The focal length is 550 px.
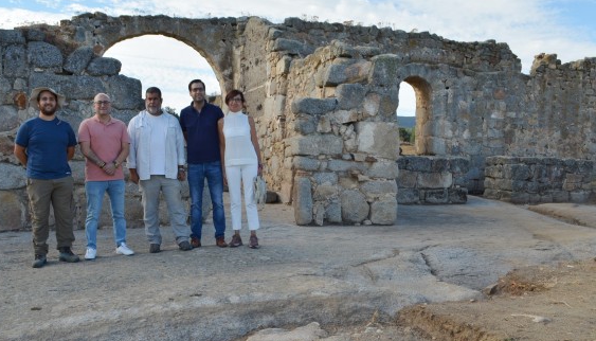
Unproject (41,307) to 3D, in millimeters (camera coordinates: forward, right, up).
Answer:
(3247, -1553, -831)

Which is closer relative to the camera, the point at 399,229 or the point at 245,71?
the point at 399,229

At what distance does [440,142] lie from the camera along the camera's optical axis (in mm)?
13961

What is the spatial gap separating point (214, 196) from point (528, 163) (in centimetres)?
817

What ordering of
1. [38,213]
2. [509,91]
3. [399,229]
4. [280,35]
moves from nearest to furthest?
[38,213]
[399,229]
[280,35]
[509,91]

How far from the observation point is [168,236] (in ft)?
19.0

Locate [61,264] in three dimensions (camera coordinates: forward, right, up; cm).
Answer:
(443, -195, -77)

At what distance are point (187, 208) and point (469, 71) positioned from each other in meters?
10.3

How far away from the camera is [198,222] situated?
519 centimetres

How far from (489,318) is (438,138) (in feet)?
35.8

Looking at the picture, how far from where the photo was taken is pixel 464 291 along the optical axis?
13.2 ft

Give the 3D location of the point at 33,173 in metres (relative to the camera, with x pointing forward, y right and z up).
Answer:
(4.43, -2.19, -0.02)

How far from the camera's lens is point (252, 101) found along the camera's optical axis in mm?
12125

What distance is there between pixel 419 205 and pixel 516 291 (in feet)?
18.2

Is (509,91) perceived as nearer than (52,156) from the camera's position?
No

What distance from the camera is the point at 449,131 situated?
14.0m

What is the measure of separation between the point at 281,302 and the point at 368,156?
395 centimetres

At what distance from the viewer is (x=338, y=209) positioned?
709 centimetres

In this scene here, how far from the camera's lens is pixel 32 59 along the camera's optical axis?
593 centimetres

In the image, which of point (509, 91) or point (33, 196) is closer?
point (33, 196)

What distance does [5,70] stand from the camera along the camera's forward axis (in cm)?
588

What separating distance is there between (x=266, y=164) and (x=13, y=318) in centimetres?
778

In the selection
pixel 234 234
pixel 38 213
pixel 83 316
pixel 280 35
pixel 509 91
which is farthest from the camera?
pixel 509 91
